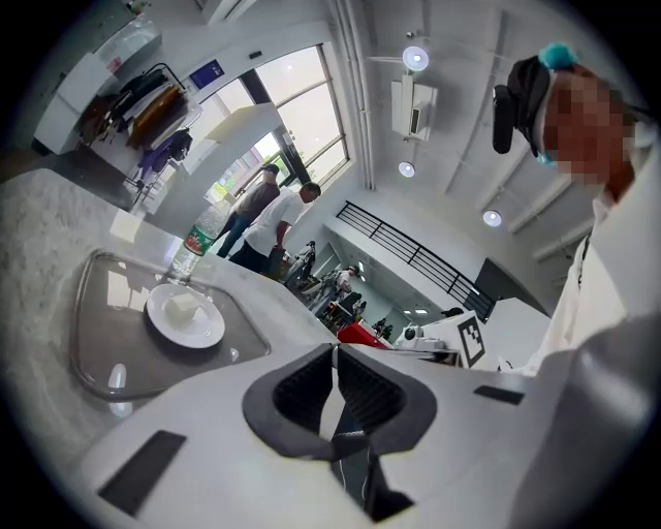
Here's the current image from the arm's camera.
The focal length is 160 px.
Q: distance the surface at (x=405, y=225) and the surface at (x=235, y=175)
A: approximately 16.5 feet
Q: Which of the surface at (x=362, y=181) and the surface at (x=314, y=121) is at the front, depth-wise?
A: the surface at (x=314, y=121)
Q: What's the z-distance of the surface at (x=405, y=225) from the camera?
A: approximately 16.1 feet
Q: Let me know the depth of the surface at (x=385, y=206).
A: approximately 17.3 feet
